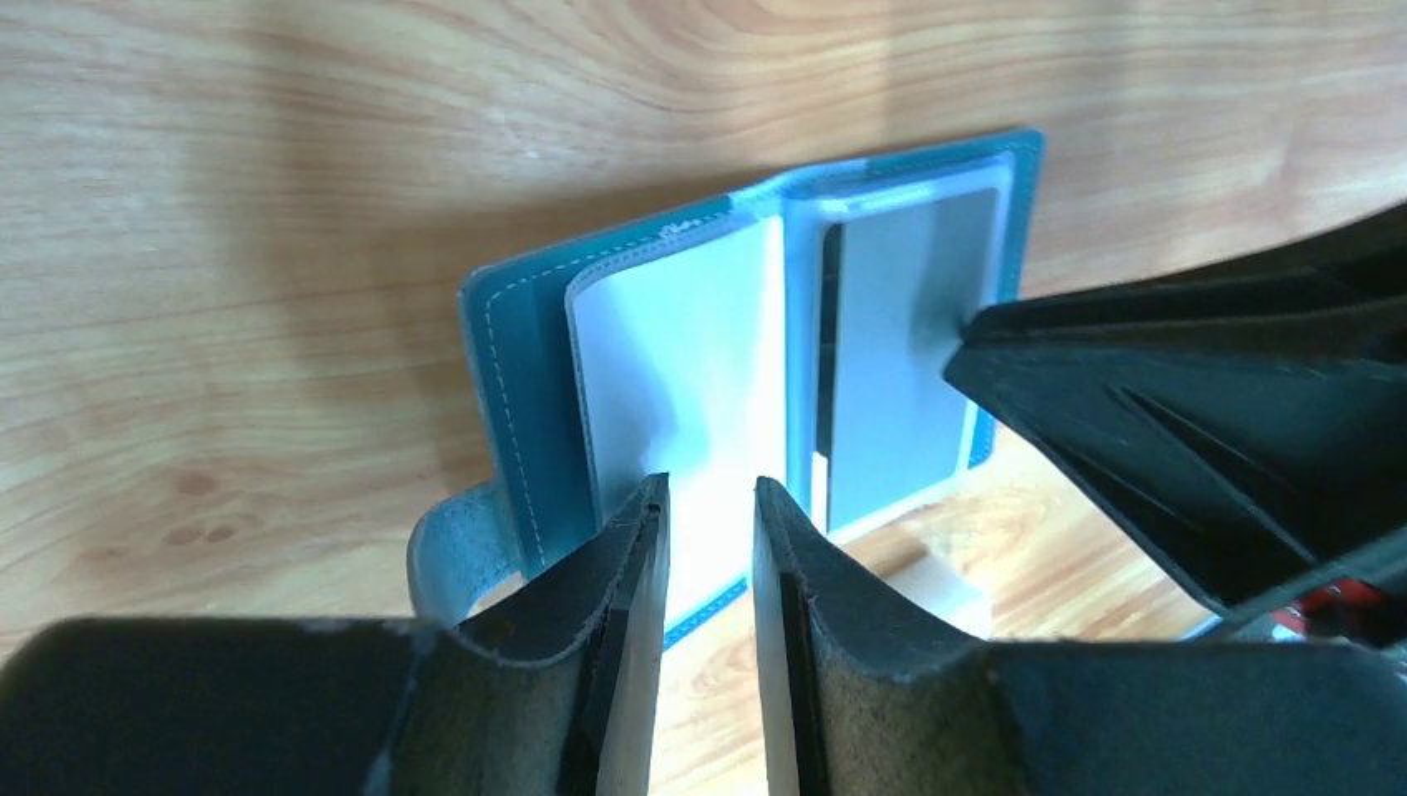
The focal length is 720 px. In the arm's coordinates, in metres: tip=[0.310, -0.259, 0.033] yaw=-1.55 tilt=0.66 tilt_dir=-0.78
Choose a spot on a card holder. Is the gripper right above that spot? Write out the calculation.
Card holder: pixel (715, 344)
Spot straight below the gripper: (685, 465)
Error right in the picture ≈ 0.008 m
Error up in the picture ≈ 0.027 m
Picture right, in the arm's axes = (cos(yaw), sin(yaw)) = (cos(-1.55), sin(-1.55)) = (0.021, -1.000)
Picture up, in the arm's axes = (-sin(yaw), cos(yaw)) = (1.000, 0.021)
Move = error right × picture right + error up × picture up = 0.008 × (0.021, -1.000) + 0.027 × (1.000, 0.021) = (0.027, -0.007) m
New position = tip + move = (0.310, -0.259) + (0.027, -0.007) = (0.337, -0.266) m
Length of the move = √(0.027² + (-0.007)²) = 0.028 m
Lined up (within 0.02 m)? 0.028 ≥ 0.02, so no
